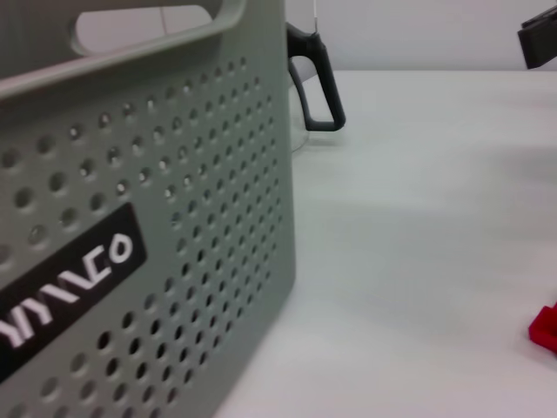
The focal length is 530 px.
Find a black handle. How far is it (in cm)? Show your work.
Location: (305, 43)
Edges: (299, 29), (327, 131)
Size in the image = sqrt((327 - 299)^2 + (131 - 29)^2) = 106 px
True size: about 9.8 cm
Distance from the camera = focal length * true size / size in the image = 530 * 9.8 / 106 = 49.0 cm
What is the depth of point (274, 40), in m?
0.238
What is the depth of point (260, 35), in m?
0.223
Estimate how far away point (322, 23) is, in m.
0.854
